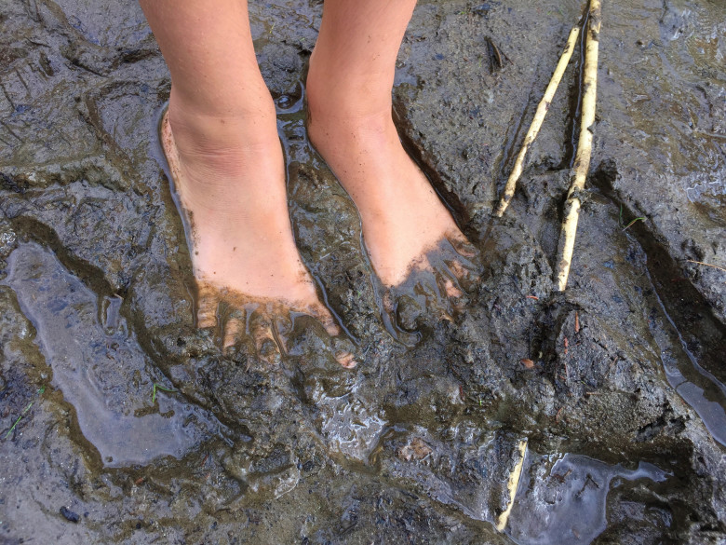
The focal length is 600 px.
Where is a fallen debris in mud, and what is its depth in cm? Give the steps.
Pixel: (537, 121)
Edges: (498, 216), (578, 24)
Size in pixels = sqrt((578 - 498)**2 + (216 - 24)**2) = 208 px
Real size ~ 14.0 cm
Depth = focal length * real size / size in pixels = 600 * 14.0 / 208 = 40.4 cm
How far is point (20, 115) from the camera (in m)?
0.369
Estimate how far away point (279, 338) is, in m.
0.329
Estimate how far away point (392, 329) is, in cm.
34.5
